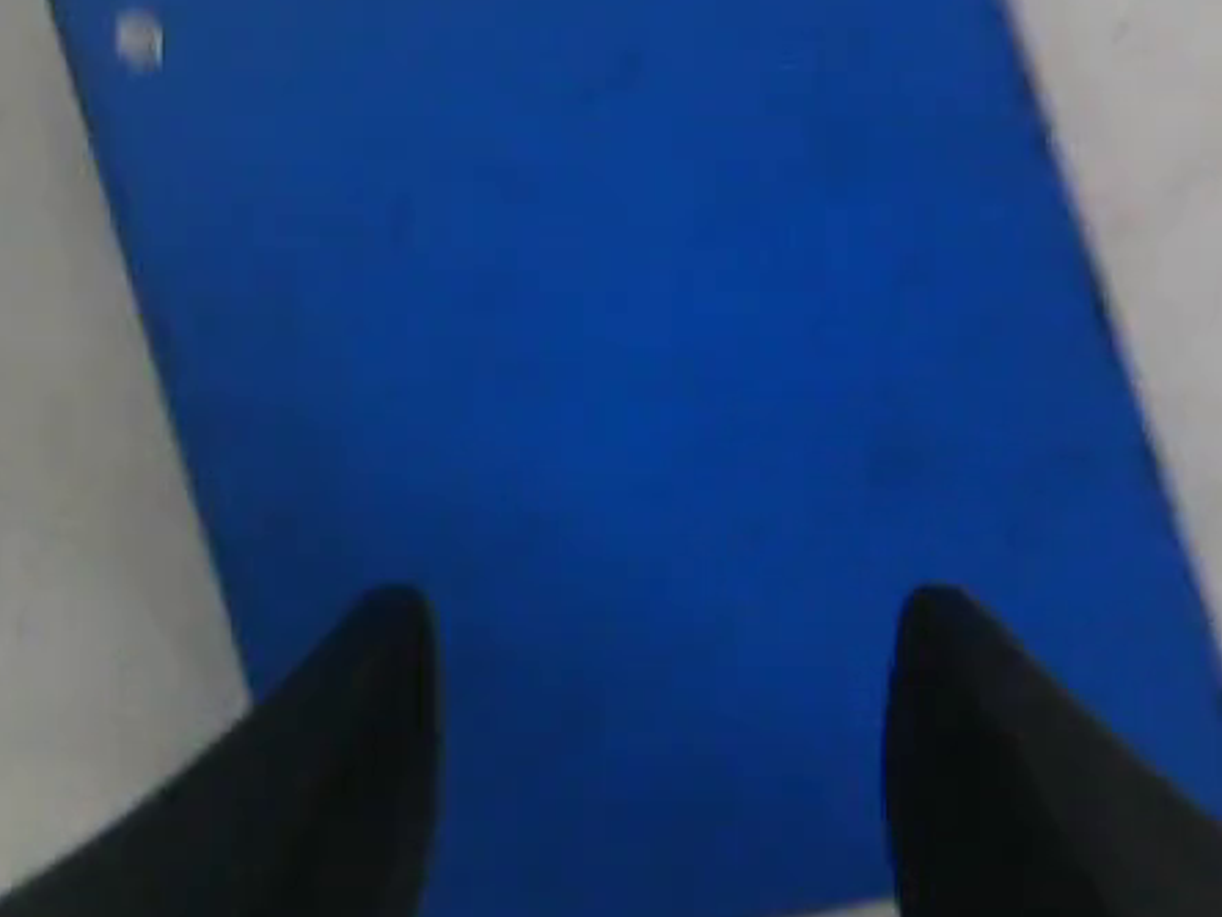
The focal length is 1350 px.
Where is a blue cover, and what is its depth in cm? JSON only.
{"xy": [617, 273], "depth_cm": 20.2}
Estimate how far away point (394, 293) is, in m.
0.205
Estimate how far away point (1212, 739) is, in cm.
19.8
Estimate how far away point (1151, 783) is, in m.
0.087
